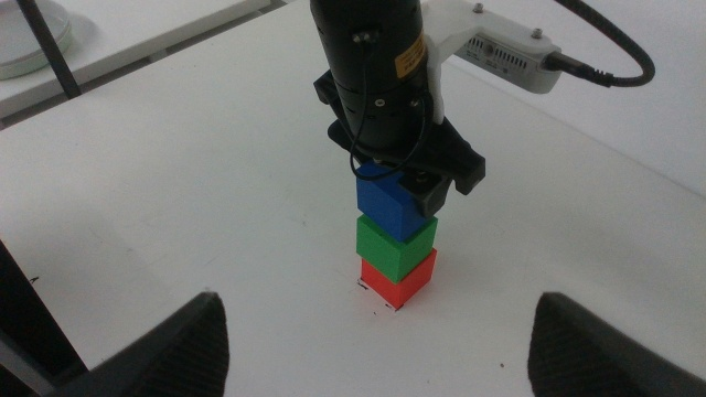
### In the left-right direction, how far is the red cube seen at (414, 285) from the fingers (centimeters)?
right by 5 cm

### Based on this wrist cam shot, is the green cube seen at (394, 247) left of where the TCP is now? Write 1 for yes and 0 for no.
0

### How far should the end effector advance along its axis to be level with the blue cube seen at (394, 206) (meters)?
0.24 m

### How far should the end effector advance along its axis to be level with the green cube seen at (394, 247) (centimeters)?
27 cm

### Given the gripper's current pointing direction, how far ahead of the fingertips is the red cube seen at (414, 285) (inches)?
12 in

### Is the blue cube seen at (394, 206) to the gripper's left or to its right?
right

